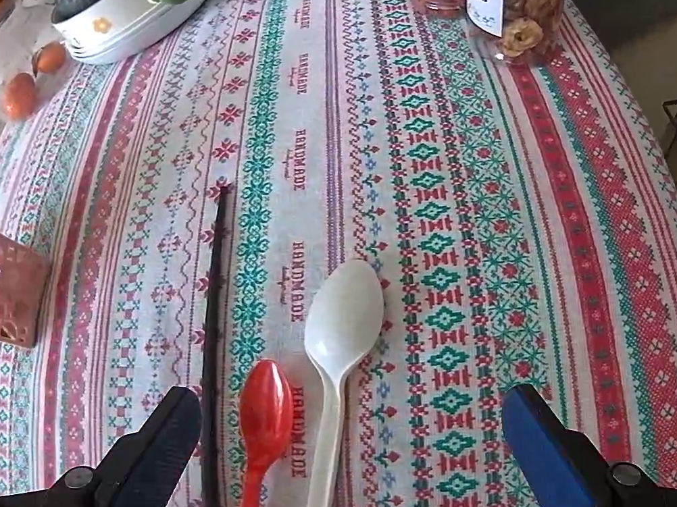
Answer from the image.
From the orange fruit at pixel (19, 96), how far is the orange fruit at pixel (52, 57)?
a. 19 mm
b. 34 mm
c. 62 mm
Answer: c
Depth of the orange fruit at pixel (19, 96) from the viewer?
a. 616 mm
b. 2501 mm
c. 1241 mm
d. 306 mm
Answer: d
